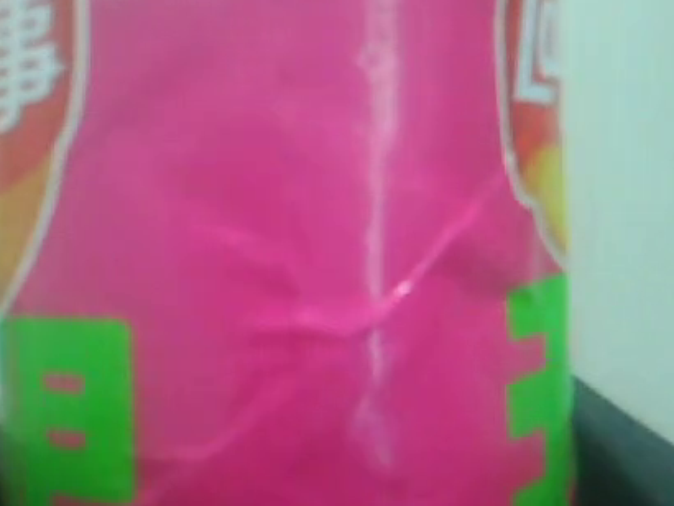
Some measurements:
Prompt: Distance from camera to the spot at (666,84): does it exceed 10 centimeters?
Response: yep

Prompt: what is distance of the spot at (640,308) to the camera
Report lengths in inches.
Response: 9.6 inches

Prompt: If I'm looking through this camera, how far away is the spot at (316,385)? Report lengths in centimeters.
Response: 7.4 centimeters

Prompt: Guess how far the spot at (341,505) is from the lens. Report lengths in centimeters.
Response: 7.3 centimeters

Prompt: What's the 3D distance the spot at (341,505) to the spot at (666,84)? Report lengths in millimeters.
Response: 219 millimeters

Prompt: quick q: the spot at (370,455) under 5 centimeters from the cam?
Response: nope

